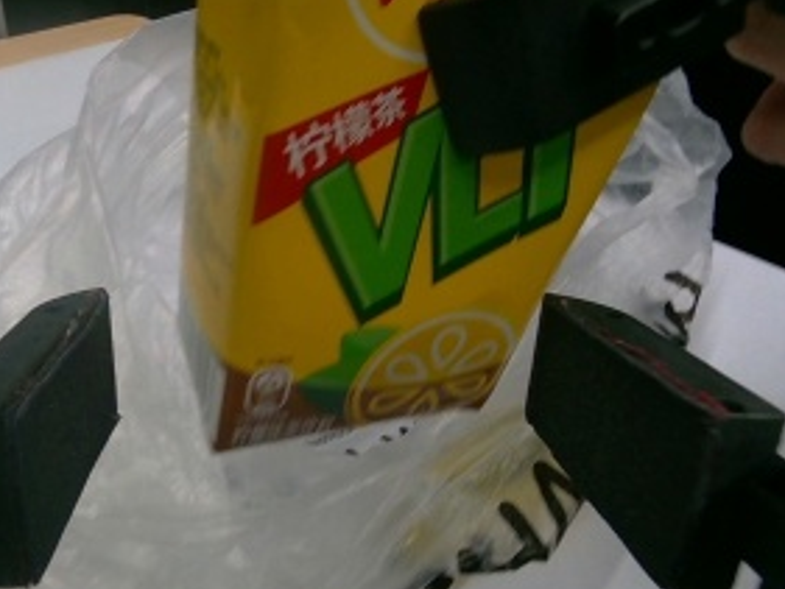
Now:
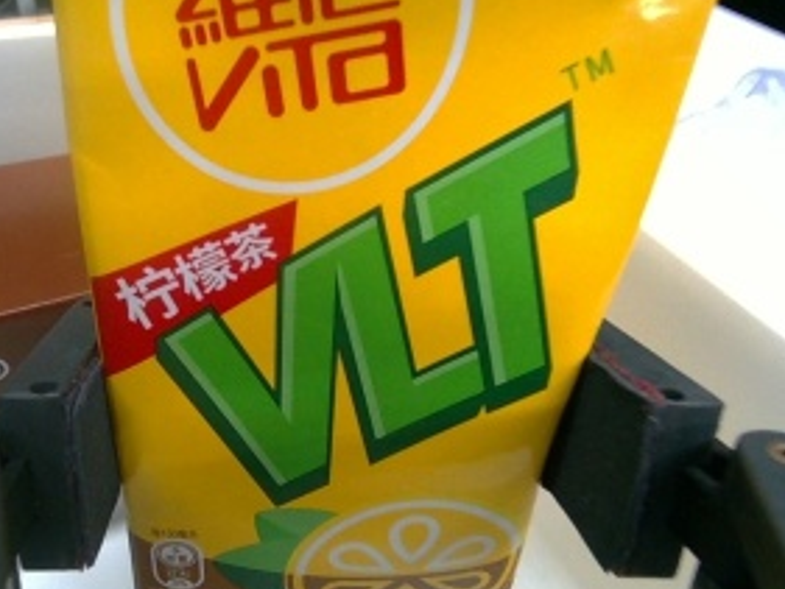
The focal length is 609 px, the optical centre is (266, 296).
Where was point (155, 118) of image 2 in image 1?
moved
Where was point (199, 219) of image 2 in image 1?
moved
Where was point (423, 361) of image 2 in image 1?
moved
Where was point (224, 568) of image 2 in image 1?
moved
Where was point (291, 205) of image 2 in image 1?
moved
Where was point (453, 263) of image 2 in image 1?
moved
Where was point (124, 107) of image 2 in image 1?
moved
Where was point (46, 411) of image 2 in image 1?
moved
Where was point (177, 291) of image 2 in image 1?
moved
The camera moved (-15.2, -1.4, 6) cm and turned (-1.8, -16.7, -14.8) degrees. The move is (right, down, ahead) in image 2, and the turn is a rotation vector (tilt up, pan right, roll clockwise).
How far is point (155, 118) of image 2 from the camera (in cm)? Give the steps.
Same point in image 1: it moved, so can't triangulate
Depth by eye ≈ 5.7 cm
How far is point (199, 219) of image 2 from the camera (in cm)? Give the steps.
Same point in image 1: it moved, so can't triangulate
Depth by eye ≈ 6.0 cm
